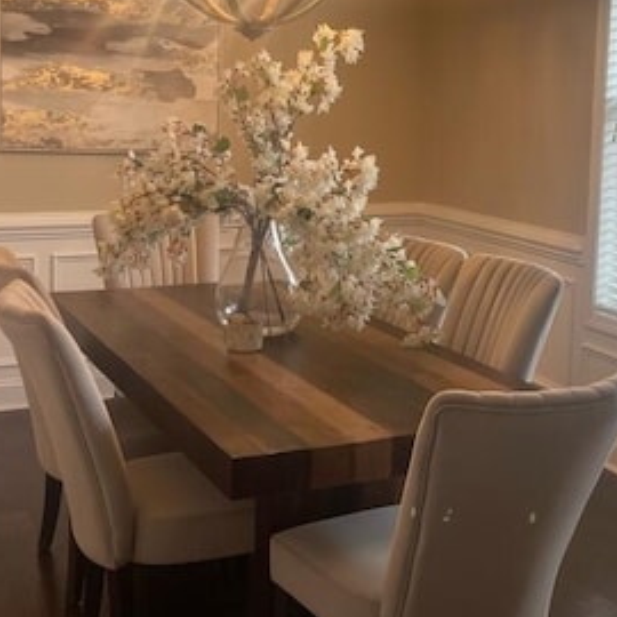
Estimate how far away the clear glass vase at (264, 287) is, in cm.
294.1
